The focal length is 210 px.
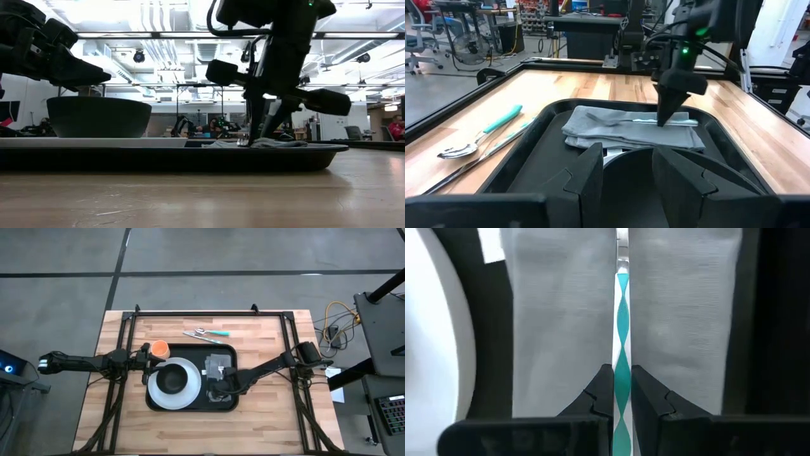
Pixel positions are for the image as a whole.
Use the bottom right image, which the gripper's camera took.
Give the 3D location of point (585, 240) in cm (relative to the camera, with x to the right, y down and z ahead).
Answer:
(-1.3, -6.3, 12.7)

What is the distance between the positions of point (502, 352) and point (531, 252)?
0.249ft

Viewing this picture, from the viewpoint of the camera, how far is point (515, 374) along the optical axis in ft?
0.51

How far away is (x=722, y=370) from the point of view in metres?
0.13

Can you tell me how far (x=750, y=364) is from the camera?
12.6 centimetres

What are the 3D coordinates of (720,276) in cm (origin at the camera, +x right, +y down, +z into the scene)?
(6.6, -3.8, 11.7)

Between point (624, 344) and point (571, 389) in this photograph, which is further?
point (571, 389)

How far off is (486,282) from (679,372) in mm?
147

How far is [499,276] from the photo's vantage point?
5.68 inches

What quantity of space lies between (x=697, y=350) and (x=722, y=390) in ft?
0.11

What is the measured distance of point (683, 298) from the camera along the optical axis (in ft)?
0.40

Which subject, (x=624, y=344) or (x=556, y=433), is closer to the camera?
(x=556, y=433)

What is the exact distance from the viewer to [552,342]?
0.15 metres

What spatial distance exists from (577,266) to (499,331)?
0.249 feet

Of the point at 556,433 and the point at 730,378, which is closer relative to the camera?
the point at 556,433

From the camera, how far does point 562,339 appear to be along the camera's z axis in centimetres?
14.3

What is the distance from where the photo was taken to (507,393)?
0.16m

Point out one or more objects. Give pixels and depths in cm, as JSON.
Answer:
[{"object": "napkin", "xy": [556, 323], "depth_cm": 14.2}]
